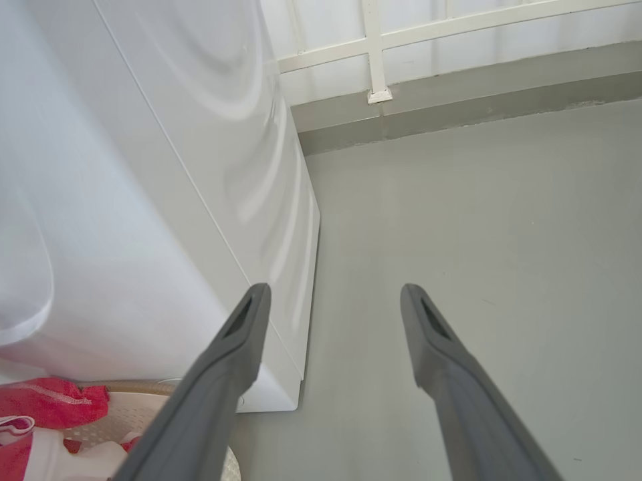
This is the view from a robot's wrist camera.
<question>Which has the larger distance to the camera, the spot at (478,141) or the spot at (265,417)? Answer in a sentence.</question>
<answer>Of the spot at (478,141) and the spot at (265,417), the more remote from the camera is the spot at (478,141).</answer>
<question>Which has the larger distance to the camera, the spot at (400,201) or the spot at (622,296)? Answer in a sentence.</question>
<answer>Of the spot at (400,201) and the spot at (622,296), the more remote from the camera is the spot at (400,201).</answer>
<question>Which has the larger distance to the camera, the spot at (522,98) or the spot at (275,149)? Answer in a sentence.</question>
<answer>Of the spot at (522,98) and the spot at (275,149), the more remote from the camera is the spot at (522,98).</answer>
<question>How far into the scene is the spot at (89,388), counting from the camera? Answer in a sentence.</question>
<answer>From the viewpoint of this photo, the spot at (89,388) is 36.7 centimetres away.</answer>
